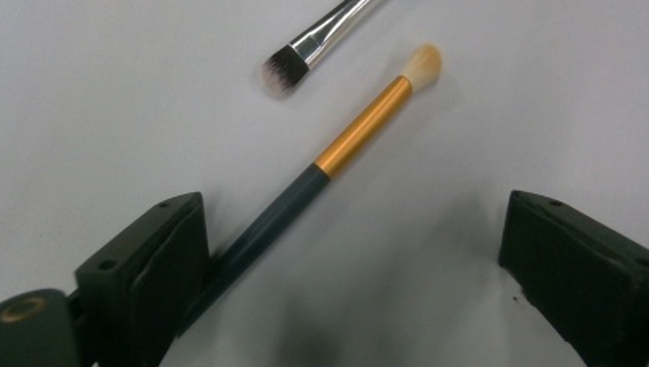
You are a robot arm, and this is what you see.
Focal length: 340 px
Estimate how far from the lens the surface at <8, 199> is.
~96mm
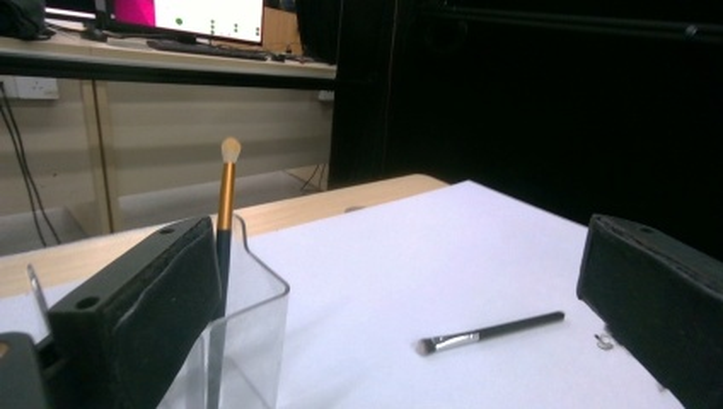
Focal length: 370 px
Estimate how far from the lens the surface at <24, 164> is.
~1044mm
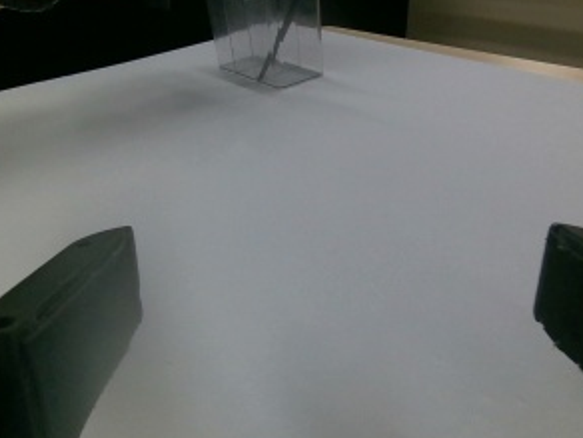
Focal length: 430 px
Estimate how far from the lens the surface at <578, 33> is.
~1257mm
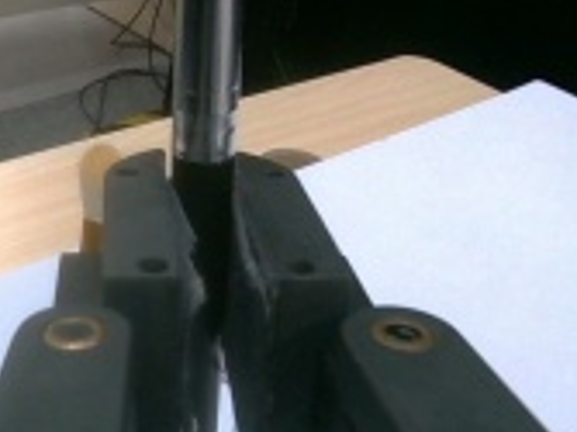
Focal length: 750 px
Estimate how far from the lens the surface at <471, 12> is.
~1341mm
